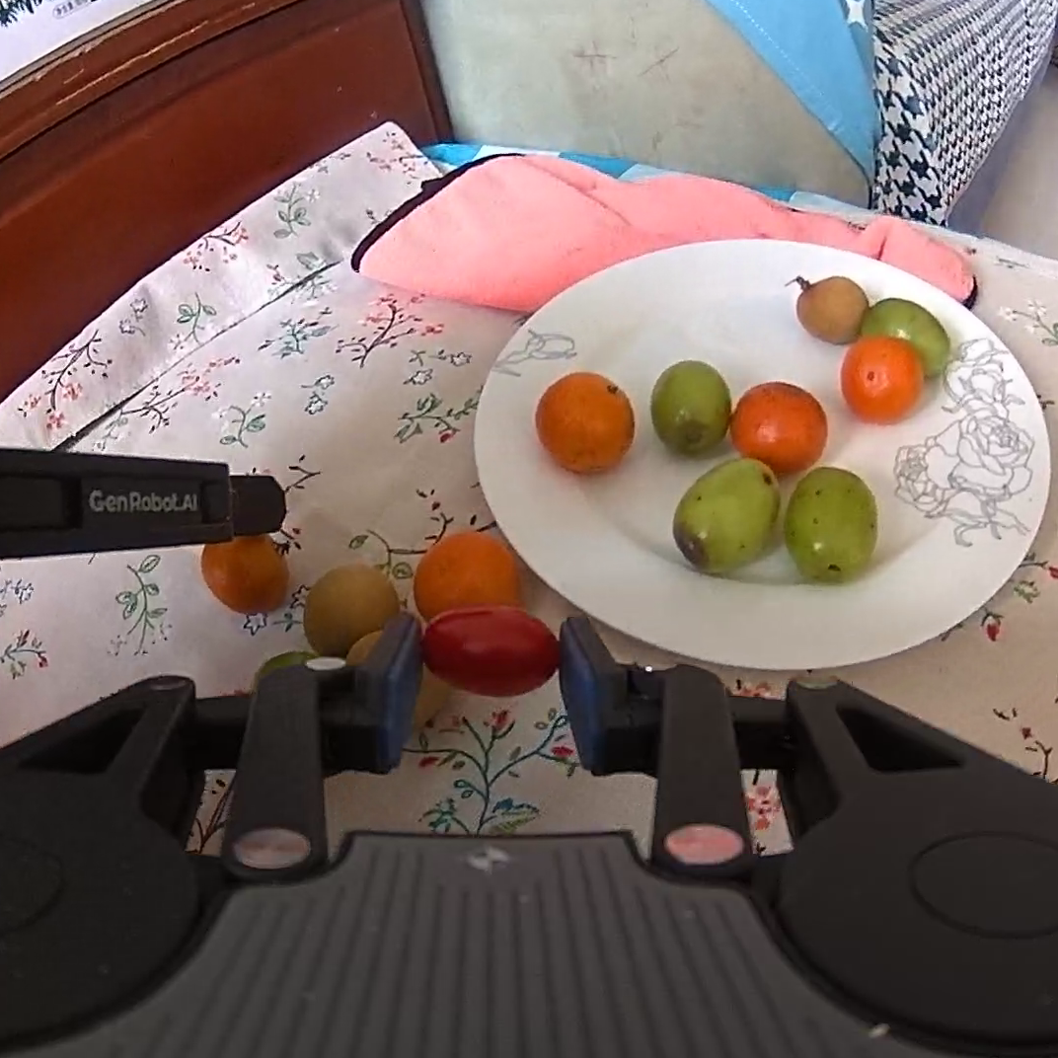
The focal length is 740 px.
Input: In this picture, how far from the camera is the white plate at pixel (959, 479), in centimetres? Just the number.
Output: 20.4
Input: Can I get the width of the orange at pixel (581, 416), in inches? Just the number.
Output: 1.3
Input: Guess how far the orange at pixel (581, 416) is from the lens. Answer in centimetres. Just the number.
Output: 22.9
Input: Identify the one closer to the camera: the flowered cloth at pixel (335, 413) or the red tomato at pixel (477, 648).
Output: red tomato
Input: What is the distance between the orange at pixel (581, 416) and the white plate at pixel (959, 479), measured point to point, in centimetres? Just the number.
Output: 12.8
